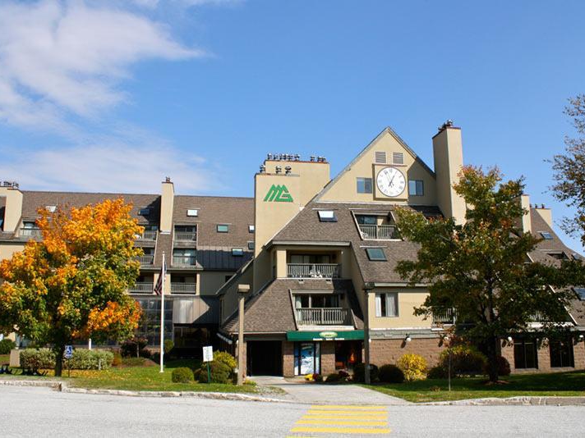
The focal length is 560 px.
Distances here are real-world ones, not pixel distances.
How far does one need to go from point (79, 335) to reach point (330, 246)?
14.6 meters

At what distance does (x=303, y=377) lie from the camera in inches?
1127

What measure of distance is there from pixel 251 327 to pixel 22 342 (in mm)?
24156

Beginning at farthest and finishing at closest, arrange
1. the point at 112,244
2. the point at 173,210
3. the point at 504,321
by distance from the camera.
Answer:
the point at 173,210 → the point at 112,244 → the point at 504,321

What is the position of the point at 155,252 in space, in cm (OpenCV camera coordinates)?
(-1133, 276, 4661)

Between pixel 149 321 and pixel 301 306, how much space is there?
16133 millimetres

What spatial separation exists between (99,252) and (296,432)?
53.9 ft

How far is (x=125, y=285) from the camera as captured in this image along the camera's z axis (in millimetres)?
25668

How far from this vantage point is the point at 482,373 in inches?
1122

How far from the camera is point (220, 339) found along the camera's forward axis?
40.5 meters

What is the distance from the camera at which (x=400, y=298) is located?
98.6 ft

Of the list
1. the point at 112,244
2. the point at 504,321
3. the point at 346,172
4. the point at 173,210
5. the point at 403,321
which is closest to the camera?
the point at 504,321

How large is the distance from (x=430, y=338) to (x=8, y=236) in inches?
1410

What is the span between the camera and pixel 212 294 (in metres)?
46.7

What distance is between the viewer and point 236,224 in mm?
51718

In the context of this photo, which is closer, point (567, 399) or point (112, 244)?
point (567, 399)

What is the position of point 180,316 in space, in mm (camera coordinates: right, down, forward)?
(-8891, 7720, 44637)

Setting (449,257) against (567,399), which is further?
(449,257)

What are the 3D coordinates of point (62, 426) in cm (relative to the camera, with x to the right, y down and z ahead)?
(-463, 416, 1127)

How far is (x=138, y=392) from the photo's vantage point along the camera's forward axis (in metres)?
16.2

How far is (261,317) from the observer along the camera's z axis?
29.1 metres

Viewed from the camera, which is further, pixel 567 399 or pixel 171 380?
pixel 171 380

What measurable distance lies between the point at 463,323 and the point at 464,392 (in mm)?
13006
